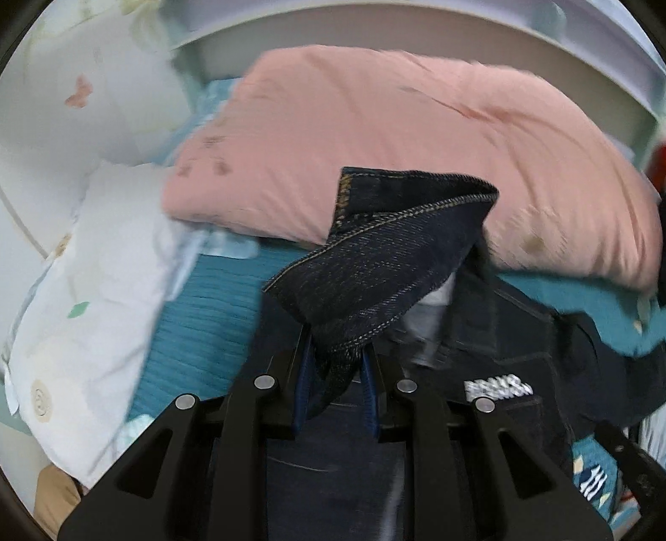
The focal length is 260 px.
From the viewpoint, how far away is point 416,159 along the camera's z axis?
27.1cm

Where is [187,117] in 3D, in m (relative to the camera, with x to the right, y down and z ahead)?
(-0.537, -0.556, 0.718)

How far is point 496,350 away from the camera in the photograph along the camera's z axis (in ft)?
0.887

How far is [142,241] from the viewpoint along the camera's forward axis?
360 mm

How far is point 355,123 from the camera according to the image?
0.954ft

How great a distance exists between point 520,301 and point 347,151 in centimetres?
30.8

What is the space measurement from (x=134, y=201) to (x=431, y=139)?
0.519 meters

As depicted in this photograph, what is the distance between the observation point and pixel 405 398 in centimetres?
6.7

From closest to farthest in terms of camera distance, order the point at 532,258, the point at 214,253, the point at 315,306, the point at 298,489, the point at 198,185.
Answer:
1. the point at 315,306
2. the point at 298,489
3. the point at 532,258
4. the point at 198,185
5. the point at 214,253

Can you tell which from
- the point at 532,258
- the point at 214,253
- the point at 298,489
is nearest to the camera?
the point at 298,489

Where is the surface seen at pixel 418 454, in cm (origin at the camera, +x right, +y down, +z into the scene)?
(2.0, 4.3, 4.7)

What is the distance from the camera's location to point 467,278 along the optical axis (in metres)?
0.288

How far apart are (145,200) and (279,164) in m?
0.296

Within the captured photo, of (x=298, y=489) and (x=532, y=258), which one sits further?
(x=532, y=258)

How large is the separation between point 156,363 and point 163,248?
0.640ft

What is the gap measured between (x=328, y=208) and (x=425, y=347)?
204 mm

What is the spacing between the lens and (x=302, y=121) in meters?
0.305

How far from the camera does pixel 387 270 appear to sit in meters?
0.092

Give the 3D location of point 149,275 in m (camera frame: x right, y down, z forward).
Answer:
(-0.309, 0.008, 0.358)

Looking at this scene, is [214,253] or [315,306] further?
[214,253]

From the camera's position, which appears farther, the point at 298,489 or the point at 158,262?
the point at 158,262

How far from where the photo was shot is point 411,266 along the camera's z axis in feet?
0.306

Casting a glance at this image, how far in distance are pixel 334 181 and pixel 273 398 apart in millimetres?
265
